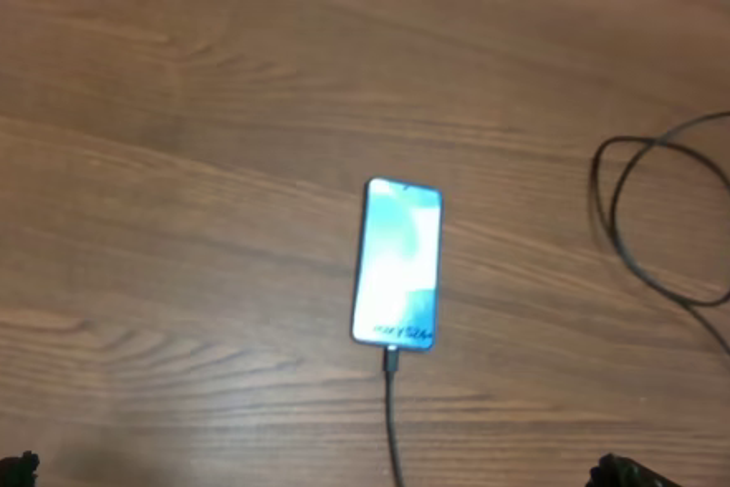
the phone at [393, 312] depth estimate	0.48 m
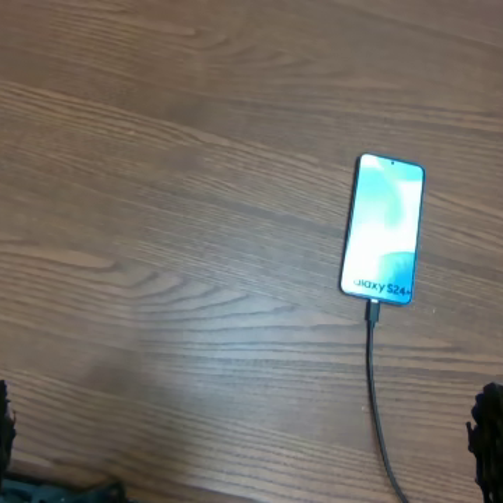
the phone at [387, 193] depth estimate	0.49 m
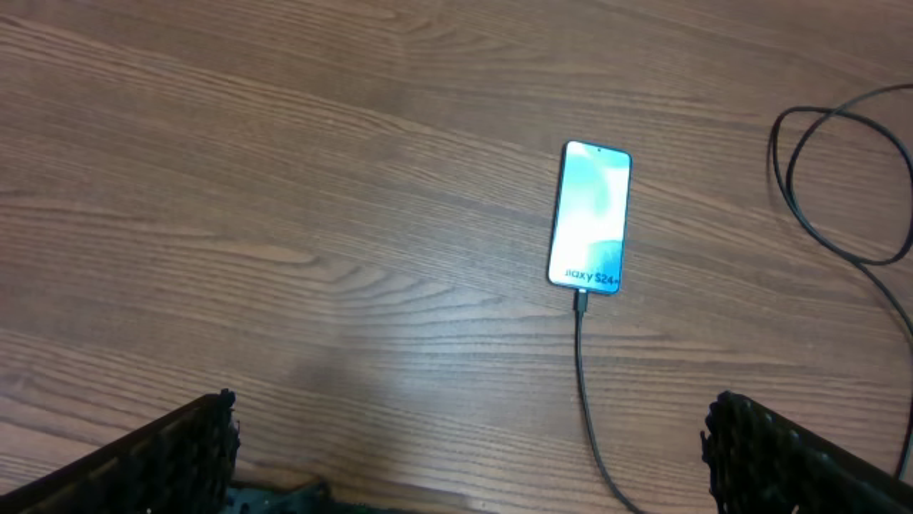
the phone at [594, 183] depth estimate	0.49 m
